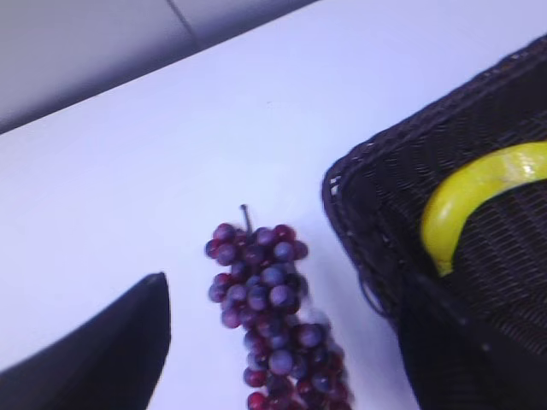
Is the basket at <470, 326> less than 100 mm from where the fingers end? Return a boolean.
True

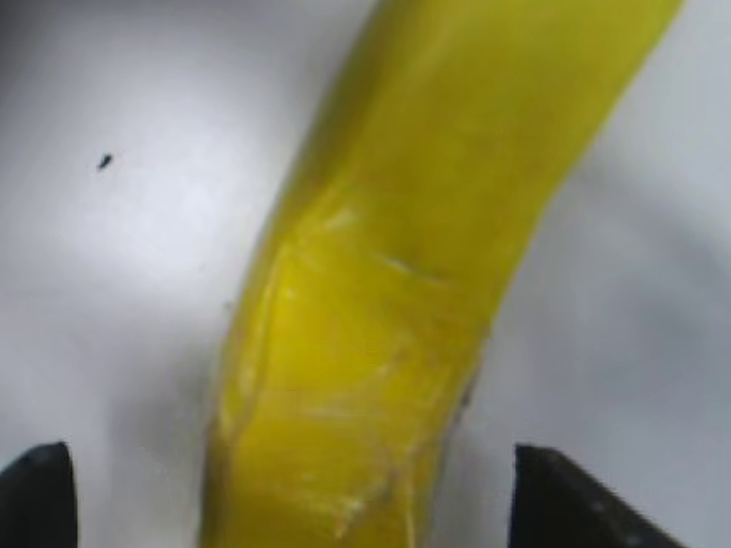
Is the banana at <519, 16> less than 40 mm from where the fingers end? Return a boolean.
False

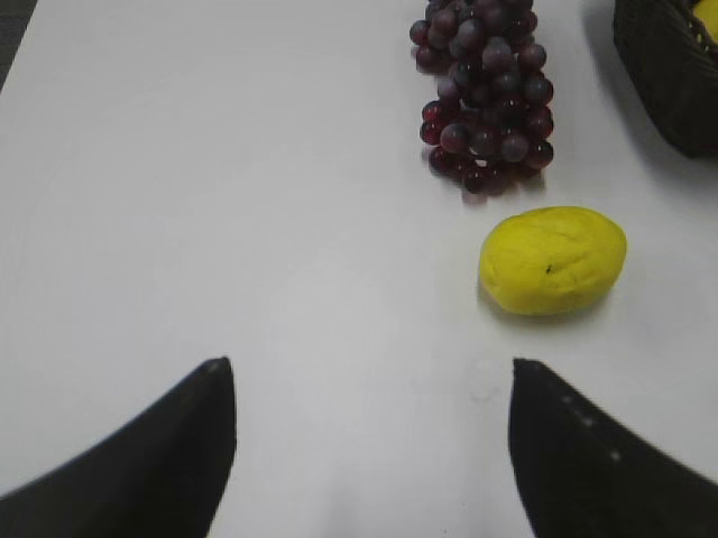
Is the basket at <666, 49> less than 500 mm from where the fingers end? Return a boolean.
True

